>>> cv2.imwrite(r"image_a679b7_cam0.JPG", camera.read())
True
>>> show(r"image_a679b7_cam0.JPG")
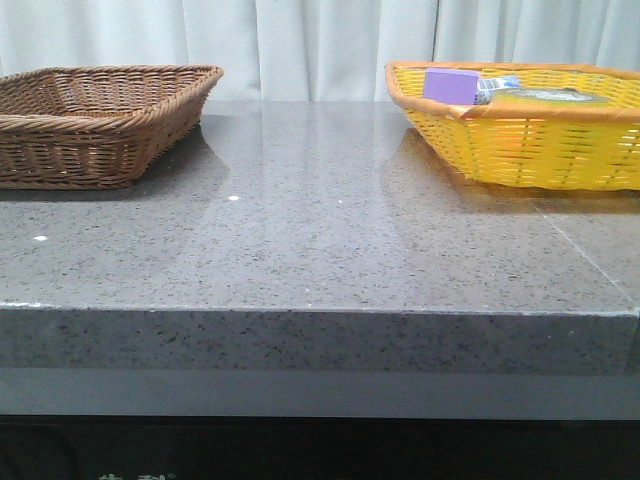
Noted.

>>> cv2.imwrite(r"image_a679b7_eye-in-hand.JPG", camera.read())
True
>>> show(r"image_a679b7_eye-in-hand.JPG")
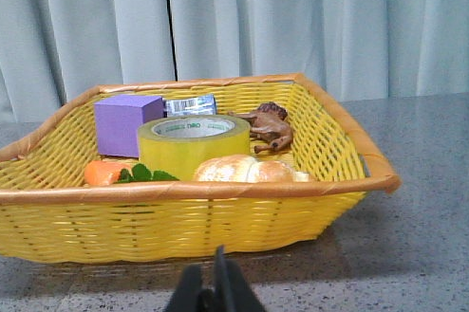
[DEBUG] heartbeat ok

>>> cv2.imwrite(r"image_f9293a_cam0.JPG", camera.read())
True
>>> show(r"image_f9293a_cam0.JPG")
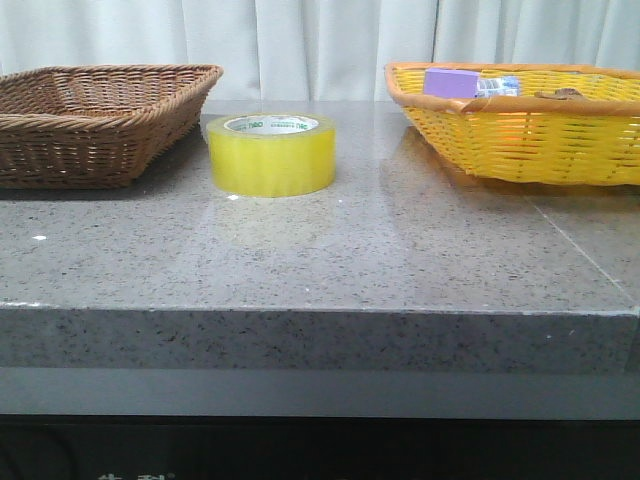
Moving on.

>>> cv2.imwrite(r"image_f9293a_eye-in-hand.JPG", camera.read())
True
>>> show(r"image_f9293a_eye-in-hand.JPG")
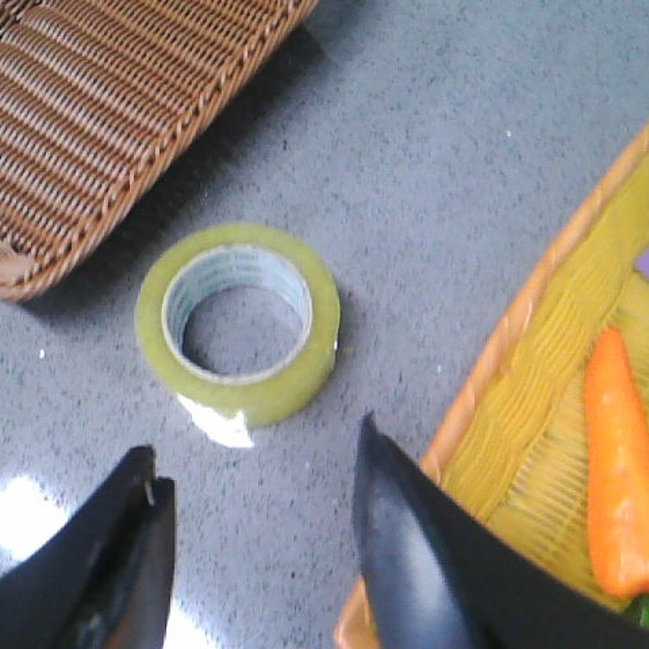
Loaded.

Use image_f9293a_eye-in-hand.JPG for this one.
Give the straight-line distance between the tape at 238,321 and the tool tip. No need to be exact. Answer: 0.29 m, roughly.
